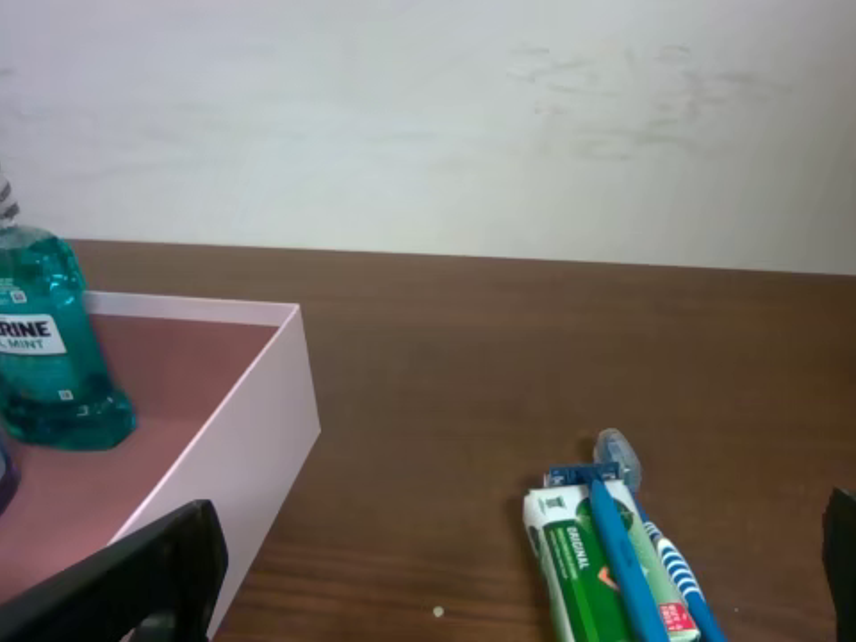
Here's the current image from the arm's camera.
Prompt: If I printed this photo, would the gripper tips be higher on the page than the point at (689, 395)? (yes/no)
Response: No

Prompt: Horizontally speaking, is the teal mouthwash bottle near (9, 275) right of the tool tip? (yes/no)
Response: No

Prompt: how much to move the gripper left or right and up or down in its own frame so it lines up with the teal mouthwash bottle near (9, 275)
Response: Left 246 mm and down 27 mm

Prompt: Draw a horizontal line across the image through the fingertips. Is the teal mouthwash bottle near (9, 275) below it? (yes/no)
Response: No

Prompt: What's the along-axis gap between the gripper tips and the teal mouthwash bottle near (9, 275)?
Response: 195 mm

